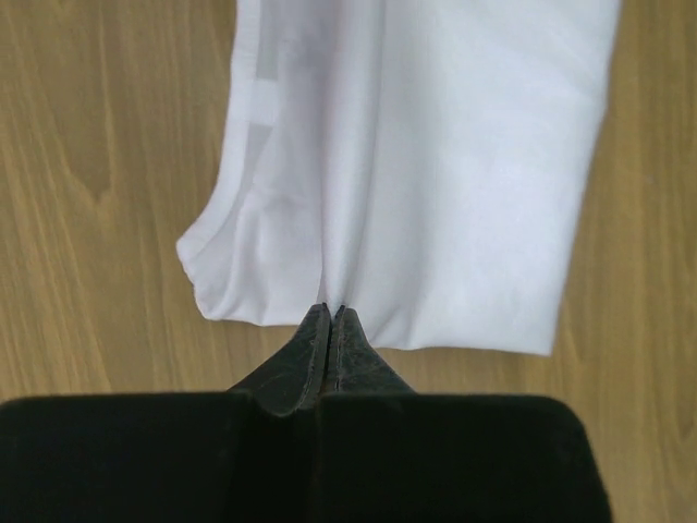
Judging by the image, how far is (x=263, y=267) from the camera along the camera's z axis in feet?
0.78

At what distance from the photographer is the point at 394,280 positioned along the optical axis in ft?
0.71

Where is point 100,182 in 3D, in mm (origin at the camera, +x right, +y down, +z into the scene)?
(-147, -50, 247)

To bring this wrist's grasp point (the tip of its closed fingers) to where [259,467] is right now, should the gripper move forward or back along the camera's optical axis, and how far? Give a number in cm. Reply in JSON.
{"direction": "back", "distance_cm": 10.3}

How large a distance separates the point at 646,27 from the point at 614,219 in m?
0.11

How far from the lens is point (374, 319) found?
8.32 inches

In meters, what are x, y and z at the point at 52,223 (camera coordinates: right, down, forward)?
(-0.176, -0.026, 0.249)

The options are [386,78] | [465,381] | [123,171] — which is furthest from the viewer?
[465,381]

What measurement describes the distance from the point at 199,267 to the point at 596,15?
260 millimetres

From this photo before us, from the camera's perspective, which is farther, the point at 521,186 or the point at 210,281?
the point at 210,281

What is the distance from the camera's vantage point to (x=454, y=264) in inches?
8.75

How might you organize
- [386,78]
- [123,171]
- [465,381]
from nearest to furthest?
[386,78]
[123,171]
[465,381]

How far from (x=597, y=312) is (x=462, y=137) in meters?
0.14

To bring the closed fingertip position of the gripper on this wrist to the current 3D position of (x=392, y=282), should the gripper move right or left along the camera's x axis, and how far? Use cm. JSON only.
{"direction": "right", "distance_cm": 2.6}

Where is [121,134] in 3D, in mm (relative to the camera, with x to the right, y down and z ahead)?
(-133, -77, 244)

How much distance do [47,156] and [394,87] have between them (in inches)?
7.94

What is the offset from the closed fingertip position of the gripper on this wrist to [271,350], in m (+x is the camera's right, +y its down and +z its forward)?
(-0.043, 0.035, 0.114)

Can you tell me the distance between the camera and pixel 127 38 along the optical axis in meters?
0.24

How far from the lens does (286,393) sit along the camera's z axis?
75mm

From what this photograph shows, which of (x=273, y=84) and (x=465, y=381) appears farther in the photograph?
(x=465, y=381)

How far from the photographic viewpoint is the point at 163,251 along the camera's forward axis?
253 millimetres

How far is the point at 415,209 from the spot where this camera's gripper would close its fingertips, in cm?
9.1

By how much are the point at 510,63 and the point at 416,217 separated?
3.74 inches

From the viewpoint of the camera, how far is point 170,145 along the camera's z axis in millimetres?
246

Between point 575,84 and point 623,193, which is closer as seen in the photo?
point 575,84

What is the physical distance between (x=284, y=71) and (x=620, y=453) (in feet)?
1.04

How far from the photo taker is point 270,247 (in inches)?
9.20
